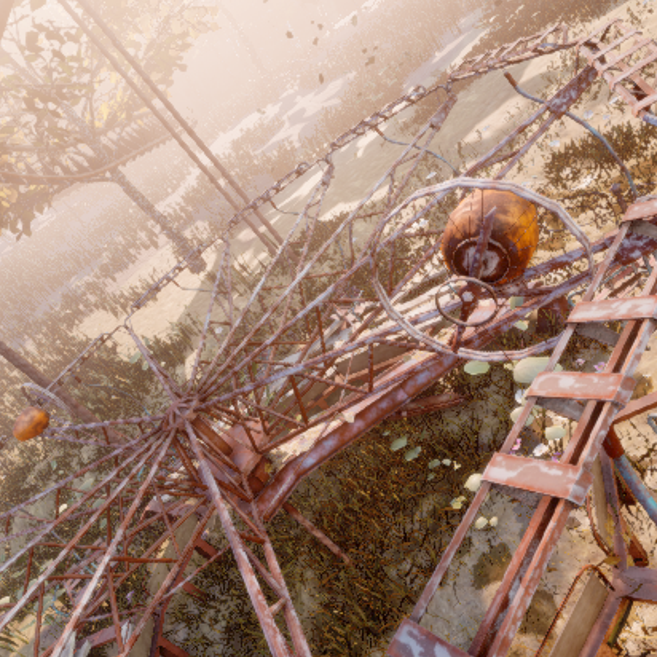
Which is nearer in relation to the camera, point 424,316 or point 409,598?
point 424,316

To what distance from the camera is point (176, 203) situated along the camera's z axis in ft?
129

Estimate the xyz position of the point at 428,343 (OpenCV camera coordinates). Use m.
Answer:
(0.54, 0.09, 2.82)

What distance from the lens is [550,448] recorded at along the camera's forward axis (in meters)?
6.16

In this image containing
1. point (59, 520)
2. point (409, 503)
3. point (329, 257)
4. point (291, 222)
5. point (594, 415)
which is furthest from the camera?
point (291, 222)

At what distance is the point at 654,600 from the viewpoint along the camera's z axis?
3.87 metres

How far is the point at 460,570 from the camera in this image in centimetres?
583

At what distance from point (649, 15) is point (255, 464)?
50.3 ft

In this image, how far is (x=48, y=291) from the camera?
42369mm

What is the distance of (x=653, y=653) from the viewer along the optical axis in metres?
4.06

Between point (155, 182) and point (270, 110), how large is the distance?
13937mm

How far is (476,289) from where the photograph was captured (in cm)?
237

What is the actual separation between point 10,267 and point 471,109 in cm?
5510

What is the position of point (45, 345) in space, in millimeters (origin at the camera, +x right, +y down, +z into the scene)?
(-16517, 1032, 29175)

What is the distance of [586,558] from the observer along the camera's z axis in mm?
5082

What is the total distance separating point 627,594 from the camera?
4.01m

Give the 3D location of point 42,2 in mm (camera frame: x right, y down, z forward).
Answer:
(-9820, -11086, 18030)

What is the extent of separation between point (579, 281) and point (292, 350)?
10862 millimetres

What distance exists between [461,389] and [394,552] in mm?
2826

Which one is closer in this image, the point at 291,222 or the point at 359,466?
the point at 359,466

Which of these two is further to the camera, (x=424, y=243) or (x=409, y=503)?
(x=424, y=243)

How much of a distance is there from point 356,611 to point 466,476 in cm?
229

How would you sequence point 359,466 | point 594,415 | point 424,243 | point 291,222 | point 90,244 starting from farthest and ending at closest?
1. point 90,244
2. point 291,222
3. point 424,243
4. point 359,466
5. point 594,415
